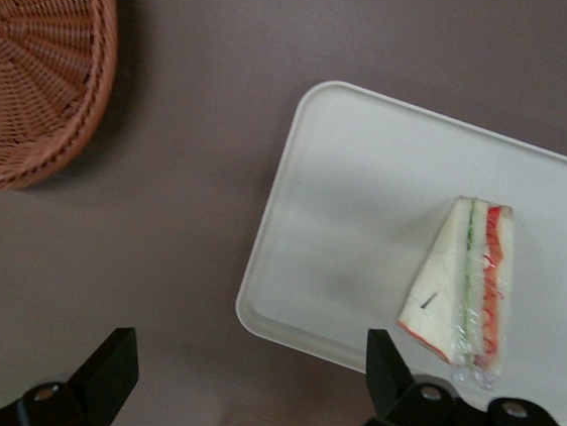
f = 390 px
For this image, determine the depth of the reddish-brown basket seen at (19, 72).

~0.362 metres.

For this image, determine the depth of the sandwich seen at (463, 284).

~0.306 metres.

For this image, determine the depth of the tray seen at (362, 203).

~0.366 metres.

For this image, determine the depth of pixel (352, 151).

~0.354 metres.

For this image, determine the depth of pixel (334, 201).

~0.370 metres.

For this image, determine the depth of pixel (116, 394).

~0.131 metres.

